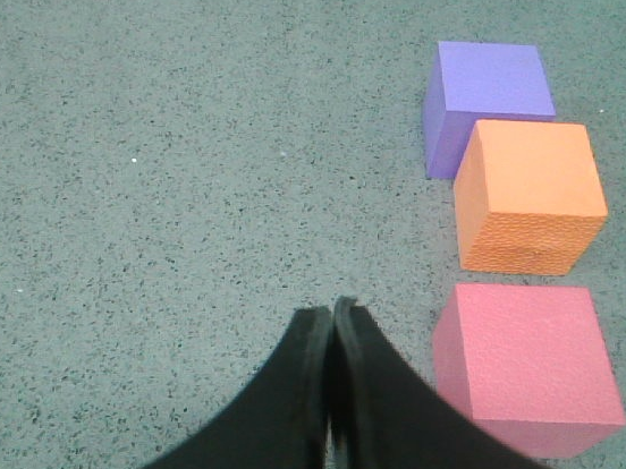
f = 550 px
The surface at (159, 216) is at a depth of 34 centimetres.
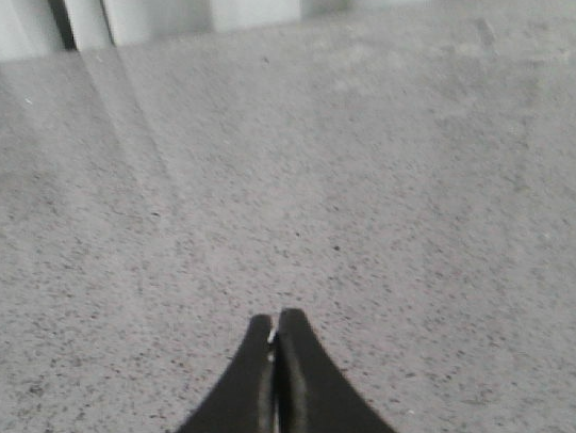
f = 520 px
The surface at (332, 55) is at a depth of 54 centimetres.
